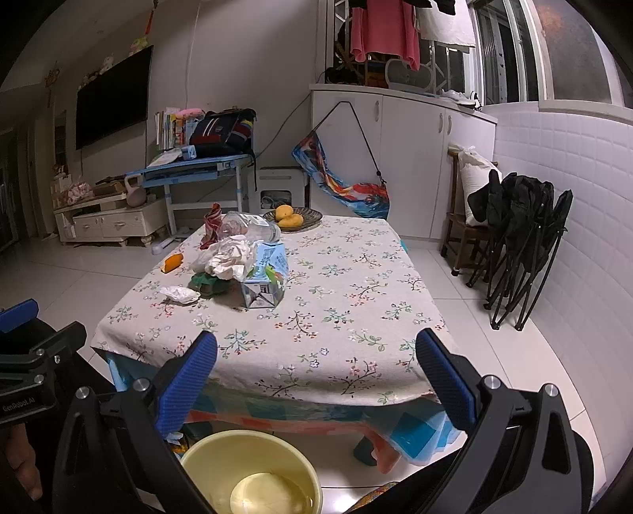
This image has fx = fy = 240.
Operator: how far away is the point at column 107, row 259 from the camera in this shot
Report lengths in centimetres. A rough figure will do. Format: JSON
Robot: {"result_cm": 130}
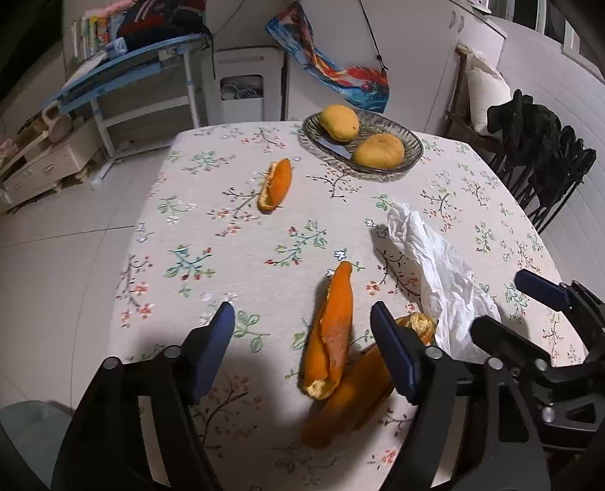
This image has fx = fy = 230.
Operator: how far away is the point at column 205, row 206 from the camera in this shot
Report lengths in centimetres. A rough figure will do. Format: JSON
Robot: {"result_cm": 18}
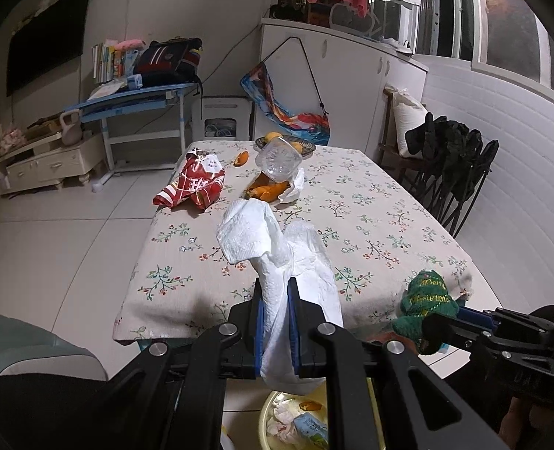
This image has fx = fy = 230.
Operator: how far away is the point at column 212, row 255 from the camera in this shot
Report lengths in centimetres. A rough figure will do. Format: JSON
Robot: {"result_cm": 25}
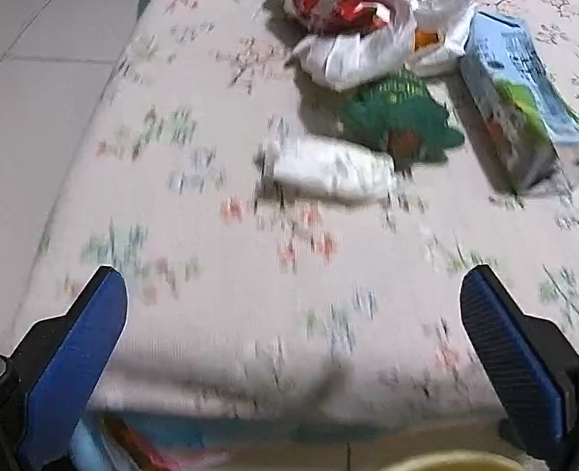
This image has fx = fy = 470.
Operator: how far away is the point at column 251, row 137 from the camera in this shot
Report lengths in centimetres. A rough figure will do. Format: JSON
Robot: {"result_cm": 23}
